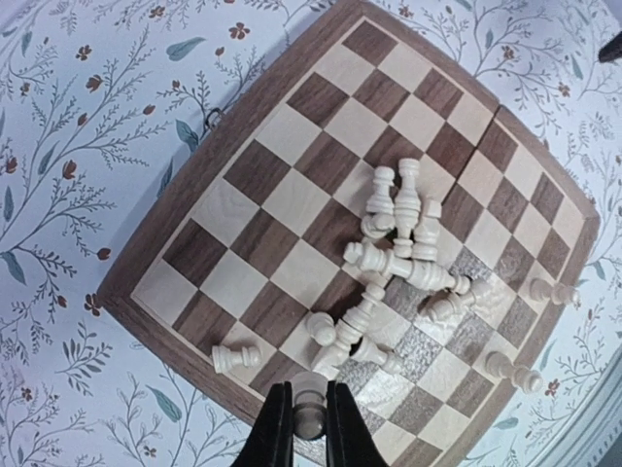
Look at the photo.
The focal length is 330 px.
How far back from the lens is the spot at [323, 406]? In inches, please. Just the number. 3.0
Report the depth value at the spot at [177, 303]. In inches, please. Just the number. 7.3
Give me the depth of the spot at [577, 387]. In inches, please. Just the number. 9.0
Quick one: depth of the spot at [515, 308]? In inches, please. Just the number. 7.9
